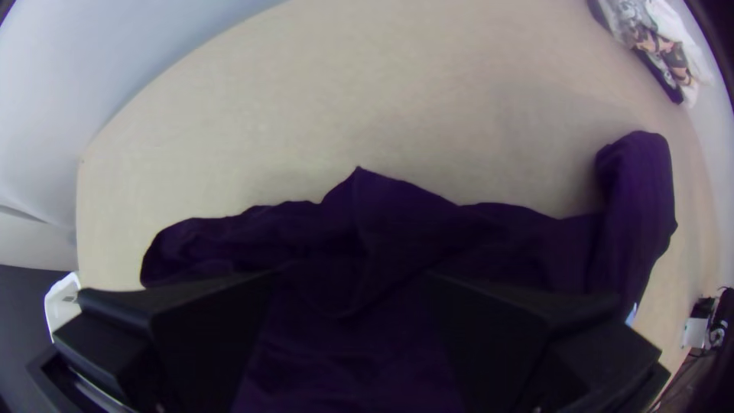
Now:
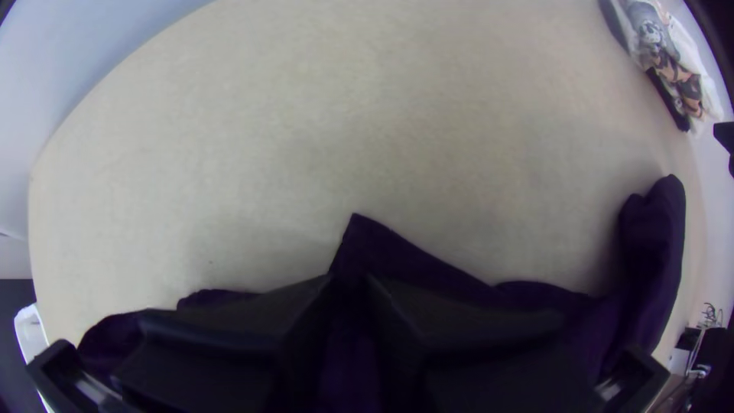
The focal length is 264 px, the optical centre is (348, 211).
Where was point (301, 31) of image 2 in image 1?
[326, 38]
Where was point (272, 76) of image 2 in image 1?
[307, 69]
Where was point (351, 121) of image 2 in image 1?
[363, 95]
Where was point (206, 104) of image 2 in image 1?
[258, 88]
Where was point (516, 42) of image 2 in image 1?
[491, 33]
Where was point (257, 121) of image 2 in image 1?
[298, 98]
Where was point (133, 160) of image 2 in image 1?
[197, 130]
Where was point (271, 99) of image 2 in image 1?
[308, 83]
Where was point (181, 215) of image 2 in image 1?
[239, 163]
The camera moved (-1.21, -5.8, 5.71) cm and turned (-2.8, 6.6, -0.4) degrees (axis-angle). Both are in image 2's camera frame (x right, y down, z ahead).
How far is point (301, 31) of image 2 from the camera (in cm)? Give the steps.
In image 1: (326, 38)
Lens distortion: too large to triangulate
Depth ≈ 16.5 cm
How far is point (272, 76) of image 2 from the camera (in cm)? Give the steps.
In image 1: (307, 69)
Lens distortion: too large to triangulate
Depth ≈ 16.1 cm
